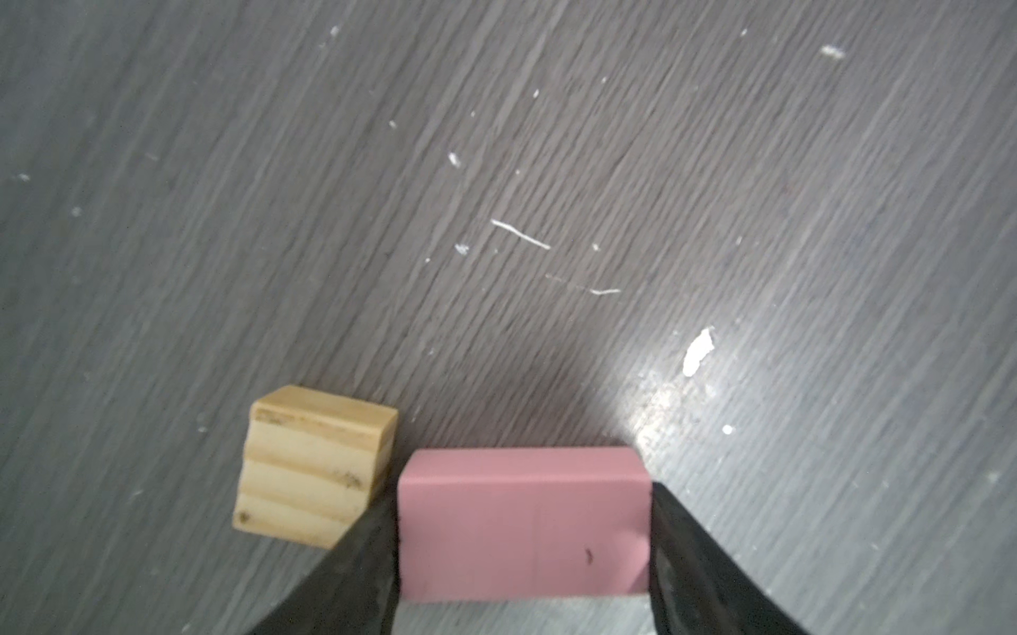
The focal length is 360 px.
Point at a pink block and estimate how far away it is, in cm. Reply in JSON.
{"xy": [517, 521], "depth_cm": 7.8}
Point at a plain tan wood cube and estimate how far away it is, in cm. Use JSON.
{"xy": [319, 437], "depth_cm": 8.1}
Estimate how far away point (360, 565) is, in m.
0.070
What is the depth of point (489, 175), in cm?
9.2
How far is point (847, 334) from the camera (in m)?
0.098
